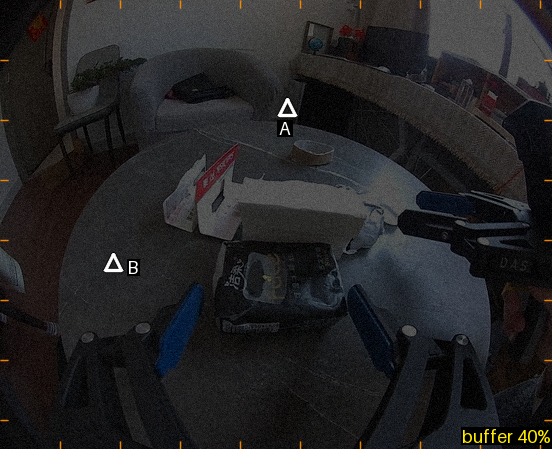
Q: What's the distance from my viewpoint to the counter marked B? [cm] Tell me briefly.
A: Measured from the camera, the counter marked B is 12.6 centimeters away.
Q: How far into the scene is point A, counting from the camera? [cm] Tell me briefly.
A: Along the camera's viewing axis, point A is 147.1 centimeters out.
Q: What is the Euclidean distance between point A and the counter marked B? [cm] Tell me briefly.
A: The real-world distance between point A and the counter marked B is approximately 167.6 centimeters.
